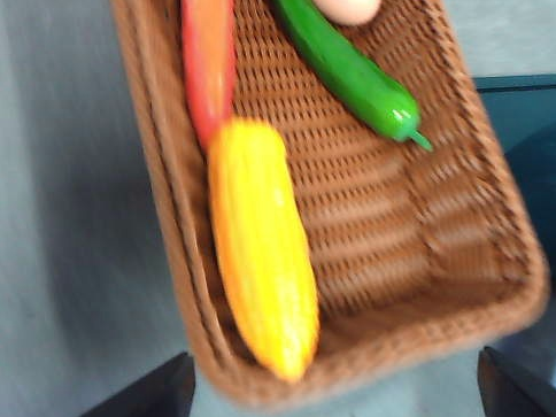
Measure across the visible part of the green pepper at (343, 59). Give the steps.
True size ≈ 2.9 cm
Endpoints: (322, 79), (355, 48)
Size in the image = sqrt((355 - 322)^2 + (79 - 48)^2) = 45 px
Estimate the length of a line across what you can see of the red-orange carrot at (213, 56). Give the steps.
True size ≈ 2.9 cm
Endpoints: (183, 56), (234, 56)
Size in the image = 234 - 183 = 51 px
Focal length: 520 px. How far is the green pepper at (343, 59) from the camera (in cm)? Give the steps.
Distance from the camera = focal length * true size / size in the image = 520 * 2.9 / 45 = 33.5 cm
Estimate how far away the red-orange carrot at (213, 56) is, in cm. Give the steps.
Distance from the camera = focal length * true size / size in the image = 520 * 2.9 / 51 = 29.6 cm
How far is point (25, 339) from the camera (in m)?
0.266
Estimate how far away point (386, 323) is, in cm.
28.3
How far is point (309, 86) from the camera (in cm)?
35.1
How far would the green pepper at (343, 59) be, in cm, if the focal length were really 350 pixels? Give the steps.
Distance from the camera = focal length * true size / size in the image = 350 * 2.9 / 45 = 22.6 cm
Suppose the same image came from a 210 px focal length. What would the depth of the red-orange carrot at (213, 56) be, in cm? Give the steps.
Distance from the camera = focal length * true size / size in the image = 210 * 2.9 / 51 = 11.9 cm
